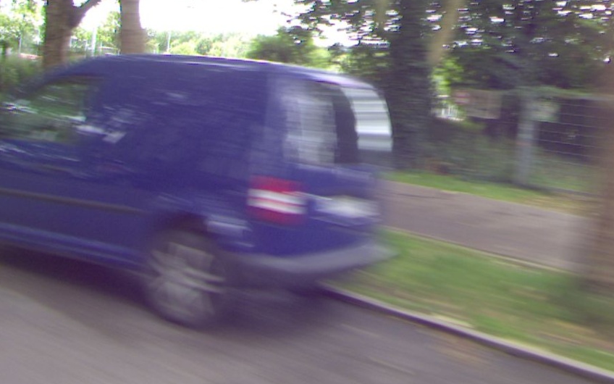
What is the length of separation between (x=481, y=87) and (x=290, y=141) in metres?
15.5

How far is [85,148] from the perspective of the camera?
5.64 meters

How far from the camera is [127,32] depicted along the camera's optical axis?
1051cm

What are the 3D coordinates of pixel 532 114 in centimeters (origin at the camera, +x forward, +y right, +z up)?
(1498, 491, 160)

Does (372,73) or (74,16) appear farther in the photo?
(74,16)

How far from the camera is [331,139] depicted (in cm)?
601

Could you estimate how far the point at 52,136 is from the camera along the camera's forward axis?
596cm

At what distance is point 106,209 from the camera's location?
18.2 feet

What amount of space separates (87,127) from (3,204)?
3.29ft

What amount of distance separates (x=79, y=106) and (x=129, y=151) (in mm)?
688

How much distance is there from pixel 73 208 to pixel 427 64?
38.2ft

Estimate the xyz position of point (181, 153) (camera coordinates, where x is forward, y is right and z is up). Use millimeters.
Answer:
(5183, -846, 259)

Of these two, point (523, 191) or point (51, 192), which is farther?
point (523, 191)

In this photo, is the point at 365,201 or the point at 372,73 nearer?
the point at 365,201

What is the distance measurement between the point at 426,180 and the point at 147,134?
32.6 feet

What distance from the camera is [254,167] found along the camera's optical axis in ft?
16.0

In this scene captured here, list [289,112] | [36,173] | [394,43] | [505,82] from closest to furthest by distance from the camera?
[289,112] → [36,173] → [394,43] → [505,82]

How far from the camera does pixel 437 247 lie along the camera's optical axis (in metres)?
8.62

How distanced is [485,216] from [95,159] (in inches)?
269

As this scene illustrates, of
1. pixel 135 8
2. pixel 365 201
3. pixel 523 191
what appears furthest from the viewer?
pixel 523 191

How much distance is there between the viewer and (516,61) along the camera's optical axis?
60.4 feet

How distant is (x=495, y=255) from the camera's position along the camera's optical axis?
7.55m

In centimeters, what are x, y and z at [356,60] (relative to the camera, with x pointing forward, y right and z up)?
(2413, 168, 429)
